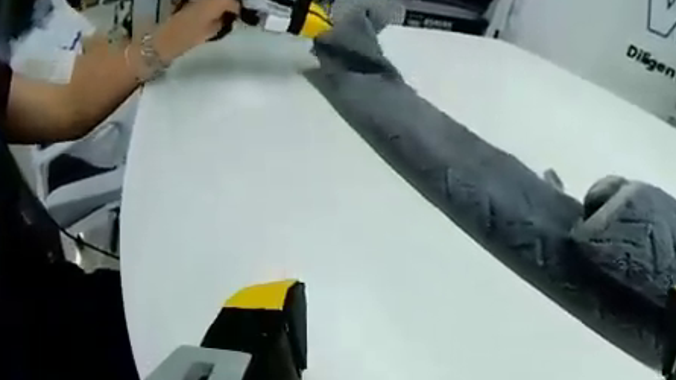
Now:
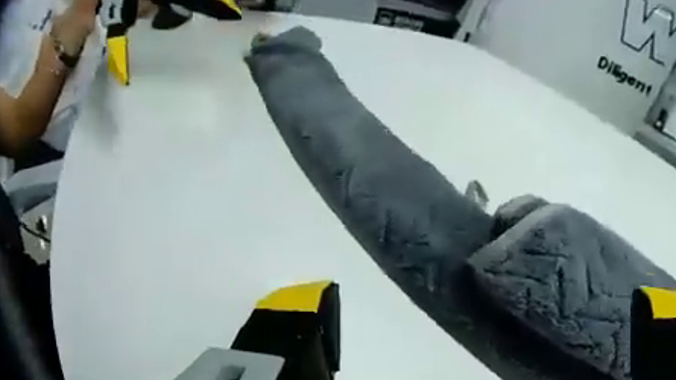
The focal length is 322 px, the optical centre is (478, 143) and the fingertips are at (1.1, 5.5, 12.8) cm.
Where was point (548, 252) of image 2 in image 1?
[640, 220]
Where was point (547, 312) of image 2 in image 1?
[643, 270]
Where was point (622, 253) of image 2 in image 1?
out of view
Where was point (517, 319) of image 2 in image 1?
[616, 281]
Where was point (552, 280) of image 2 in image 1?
[645, 242]
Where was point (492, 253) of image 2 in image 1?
[595, 224]
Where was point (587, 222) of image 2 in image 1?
[663, 195]
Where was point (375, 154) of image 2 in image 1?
[462, 148]
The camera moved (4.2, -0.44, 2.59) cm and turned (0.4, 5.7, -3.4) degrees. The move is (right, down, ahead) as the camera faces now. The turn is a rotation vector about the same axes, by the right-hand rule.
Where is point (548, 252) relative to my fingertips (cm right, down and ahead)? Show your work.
Same point in image 1: (640, 220)
Lens distortion: too large to triangulate
Estimated depth: about 16.6 cm
Right of the camera: about 3.8 cm
Down from the camera: about 6.0 cm
Offset = (right, down, depth) - fingertips = (3.8, 6.0, 16.6) - (1.1, 5.5, 12.8) = (2.7, 0.5, 3.8) cm
Would closing now pinch that exact spot? no
